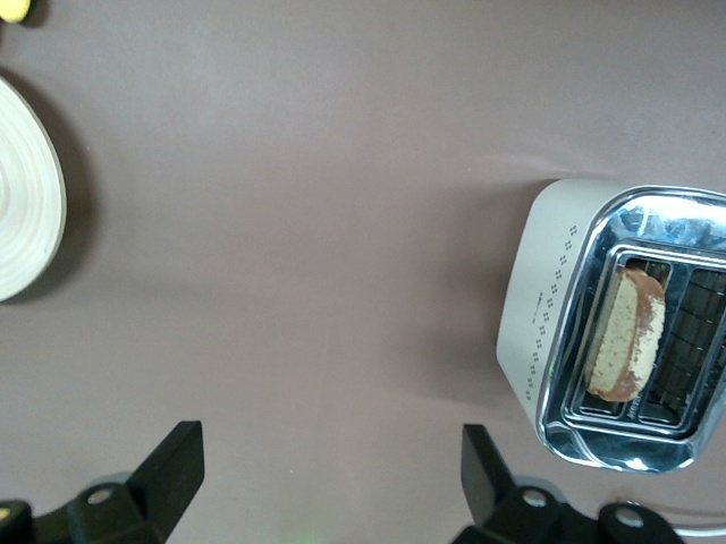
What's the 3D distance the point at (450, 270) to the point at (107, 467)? approx 56.0 cm
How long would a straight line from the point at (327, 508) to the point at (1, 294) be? About 51.1 cm, straight-line.
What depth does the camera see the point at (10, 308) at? Somewhere near 57.4 cm.
